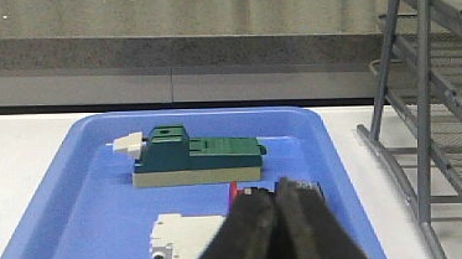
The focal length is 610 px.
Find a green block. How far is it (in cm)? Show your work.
Position in the image: (197, 159)
Edges: (137, 157), (265, 151)
Size in the image = √((265 - 137)² + (157 - 151)²) = 128 px
Real size ≈ 12.3 cm
Depth = focal length · real size / size in the image = 610 · 12.3 / 128 = 58.6 cm
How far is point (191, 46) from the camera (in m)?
0.740
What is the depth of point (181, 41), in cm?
73.7
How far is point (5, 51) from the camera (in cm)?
72.0
